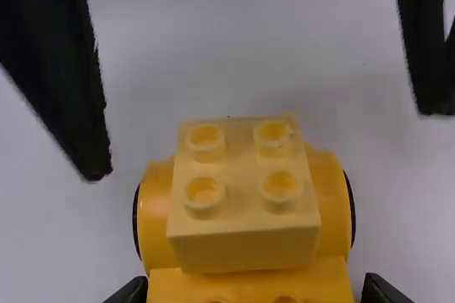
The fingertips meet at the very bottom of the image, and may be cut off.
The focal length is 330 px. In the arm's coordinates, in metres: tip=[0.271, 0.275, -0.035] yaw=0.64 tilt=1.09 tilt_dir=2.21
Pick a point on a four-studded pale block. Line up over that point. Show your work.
Four-studded pale block: at (243, 195)
Going straight down, the gripper lands at: (258, 294)
Error right in the image ≈ -0.003 m
Error up in the image ≈ 0.012 m
Image right, in the arm's axes = (cos(yaw), sin(yaw)) = (cos(0.64), sin(0.64)) = (0.802, 0.597)
Image up, in the arm's axes = (-sin(yaw), cos(yaw)) = (-0.597, 0.802)
Move = error right · image right + error up · image up = -0.003 · (0.802, 0.597) + 0.012 · (-0.597, 0.802) = (-0.010, 0.008) m
New position = tip + move = (0.271, 0.275) + (-0.010, 0.008) = (0.261, 0.283) m
Distance to move = √((-0.010)² + 0.008²) = 0.013 m
Lined up before moving (within 0.02 m)? 0.013 < 0.02, so yes
